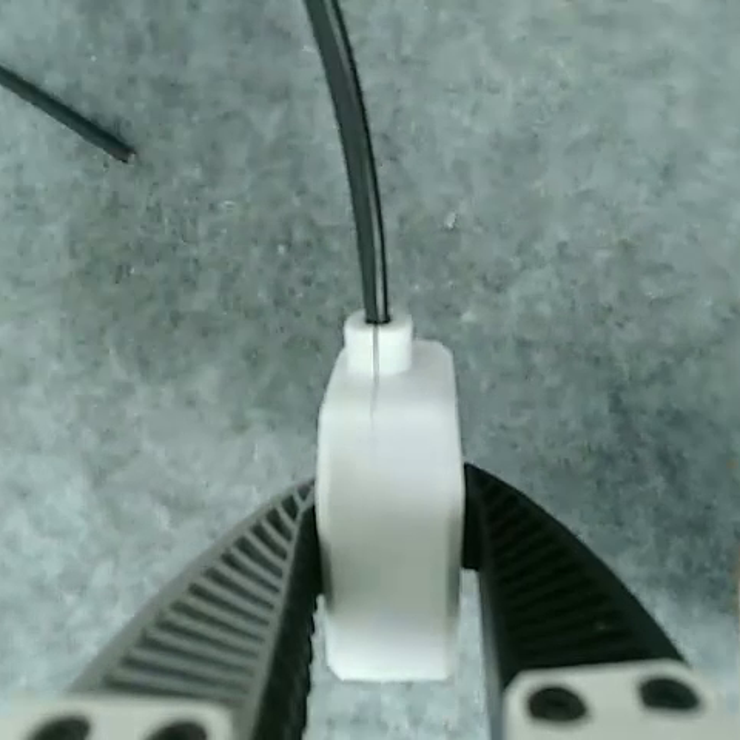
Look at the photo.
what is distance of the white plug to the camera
0.105 metres

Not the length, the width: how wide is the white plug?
0.023 metres

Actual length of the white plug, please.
0.060 metres

